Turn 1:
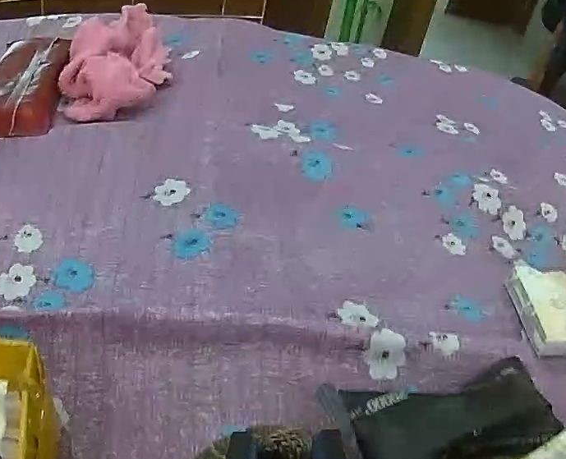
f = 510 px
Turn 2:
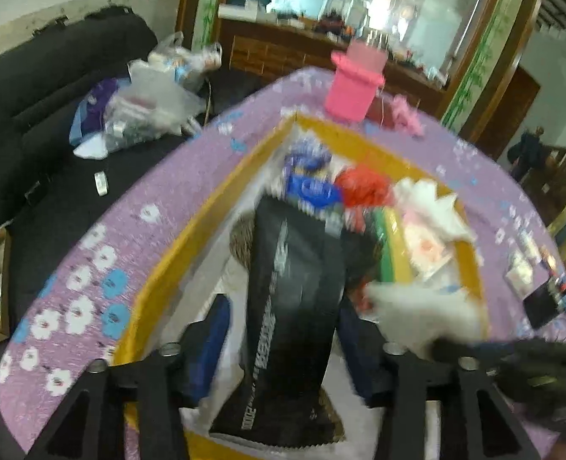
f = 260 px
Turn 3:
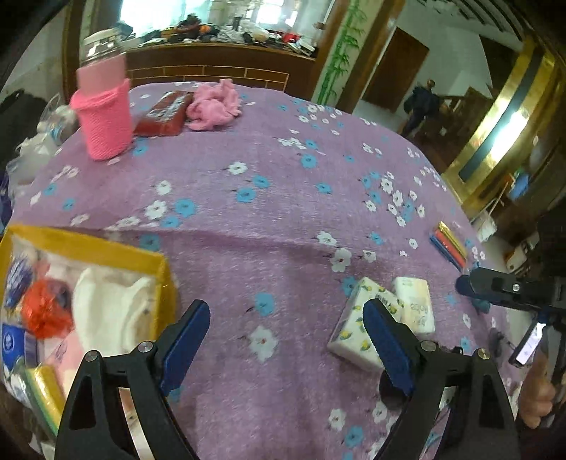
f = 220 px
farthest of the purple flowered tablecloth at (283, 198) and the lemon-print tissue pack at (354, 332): The purple flowered tablecloth.
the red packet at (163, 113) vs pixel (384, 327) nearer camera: Pixel (384, 327).
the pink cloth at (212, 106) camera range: 11in.
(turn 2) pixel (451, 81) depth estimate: 36in.
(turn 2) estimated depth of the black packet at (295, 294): 4in.
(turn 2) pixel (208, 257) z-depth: 7in.
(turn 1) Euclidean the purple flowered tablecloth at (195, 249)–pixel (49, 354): 4in.
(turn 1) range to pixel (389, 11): 49in.
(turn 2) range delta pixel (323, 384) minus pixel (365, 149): -6in.
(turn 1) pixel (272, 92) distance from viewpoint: 17in.
